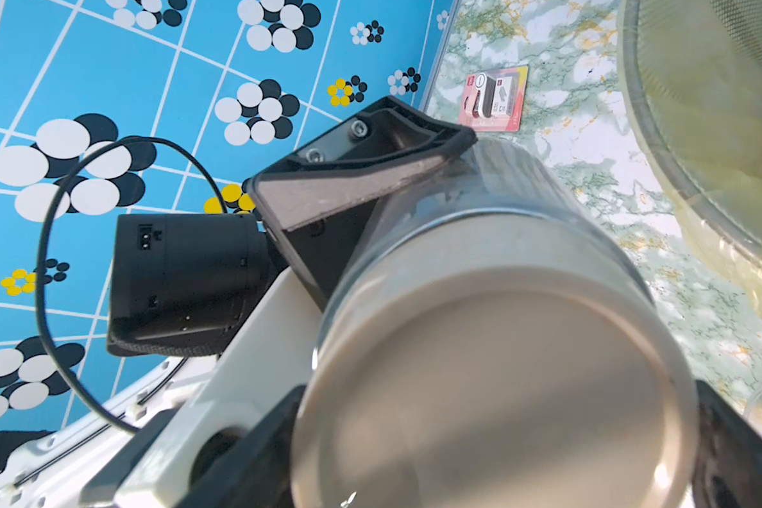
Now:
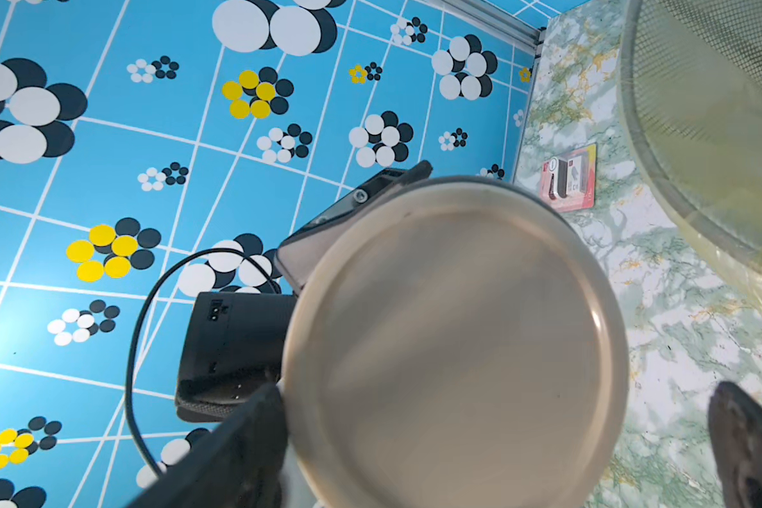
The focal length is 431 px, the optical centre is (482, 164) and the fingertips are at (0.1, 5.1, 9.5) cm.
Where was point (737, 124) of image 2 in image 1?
[712, 89]
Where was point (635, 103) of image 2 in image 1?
[637, 56]
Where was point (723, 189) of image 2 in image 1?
[720, 170]
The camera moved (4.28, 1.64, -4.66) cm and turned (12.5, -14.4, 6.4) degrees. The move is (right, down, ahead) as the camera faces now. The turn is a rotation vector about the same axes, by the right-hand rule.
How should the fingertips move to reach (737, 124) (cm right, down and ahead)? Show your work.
Same point in image 1: (712, 89)
Lens distortion: small
Without the rotation = (712, 89) rotated by (-12.5, 14.4, -6.4) degrees = (862, 143)
Parallax in x = 862 − 737 = 125 px
Pixels from centre = 862 − 482 = 380 px
Depth = (focal length × move right − pixels from centre × move ahead) / parallax = (431 × 4.28 − 380 × (-4.66)) / 125 = (1844.68 − (-1770.8)) / 125 = 3615.48 / 125 = 28.9 cm
Right of the camera ≈ 17.0 cm
Down from the camera ≈ -2.5 cm
From the fingertips = (right, down, depth) − fingertips = (17.0, -2.5, 28.9) − (0.1, 5.1, 9.5) = (16.9, -7.6, 19.4) cm
Between the fingers? no
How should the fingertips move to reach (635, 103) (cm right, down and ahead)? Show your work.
Same point in image 1: (637, 56)
Lens distortion: small
Without the rotation = (637, 56) rotated by (-12.5, 14.4, -6.4) degrees = (756, 121)
Parallax in x = 756 − 635 = 121 px
Pixels from centre = 756 − 482 = 274 px
Depth = (focal length × move right − pixels from centre × move ahead) / parallax = (431 × 4.28 − 274 × (-4.66)) / 121 = (1844.68 − (-1276.84)) / 121 = 3121.52 / 121 = 25.8 cm
Right of the camera ≈ 9.1 cm
Down from the camera ≈ -3.4 cm
From the fingertips = (right, down, depth) − fingertips = (9.1, -3.4, 25.8) − (0.1, 5.1, 9.5) = (9.0, -8.5, 16.3) cm
Between the fingers? no
